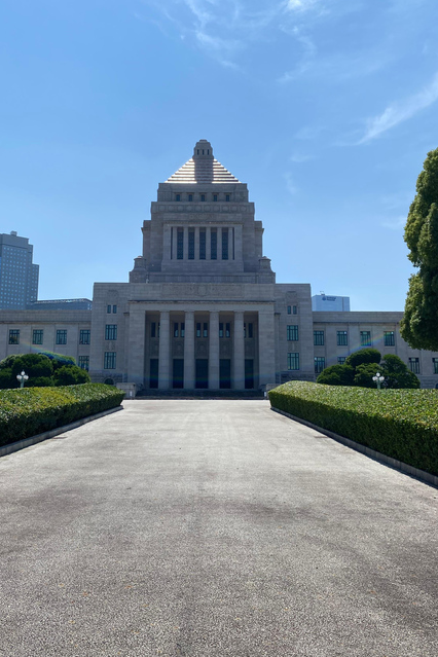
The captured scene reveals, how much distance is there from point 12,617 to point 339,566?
3.51 metres

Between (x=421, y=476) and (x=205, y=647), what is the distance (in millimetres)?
8071

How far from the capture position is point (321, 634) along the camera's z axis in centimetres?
414

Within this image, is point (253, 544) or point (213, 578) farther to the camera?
point (253, 544)

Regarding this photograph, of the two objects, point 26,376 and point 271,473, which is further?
point 26,376

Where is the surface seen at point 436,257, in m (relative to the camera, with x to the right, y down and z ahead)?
(10.62, -3.49, 23.69)

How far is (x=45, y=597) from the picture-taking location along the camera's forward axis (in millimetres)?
4699

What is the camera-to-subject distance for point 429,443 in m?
10.2

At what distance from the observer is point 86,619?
169 inches

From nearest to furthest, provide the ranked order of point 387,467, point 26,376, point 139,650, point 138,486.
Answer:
point 139,650, point 138,486, point 387,467, point 26,376

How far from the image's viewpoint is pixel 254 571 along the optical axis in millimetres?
5418

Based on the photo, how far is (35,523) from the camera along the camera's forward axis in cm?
701

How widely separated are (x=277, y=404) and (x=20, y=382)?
80.2 ft

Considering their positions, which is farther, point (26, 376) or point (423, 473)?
point (26, 376)

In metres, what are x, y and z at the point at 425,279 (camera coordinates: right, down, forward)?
(10.51, -2.54, 24.74)

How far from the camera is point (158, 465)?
458 inches

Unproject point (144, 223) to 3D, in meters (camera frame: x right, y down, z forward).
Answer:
(-11.59, -16.28, 72.97)

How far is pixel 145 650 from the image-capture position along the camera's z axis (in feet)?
12.5

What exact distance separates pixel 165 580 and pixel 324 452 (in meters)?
9.51

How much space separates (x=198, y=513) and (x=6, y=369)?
41.3m

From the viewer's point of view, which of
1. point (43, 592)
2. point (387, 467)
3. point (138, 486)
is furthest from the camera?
point (387, 467)

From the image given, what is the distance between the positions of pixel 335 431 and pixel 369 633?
42.9ft

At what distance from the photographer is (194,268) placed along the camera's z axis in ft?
214
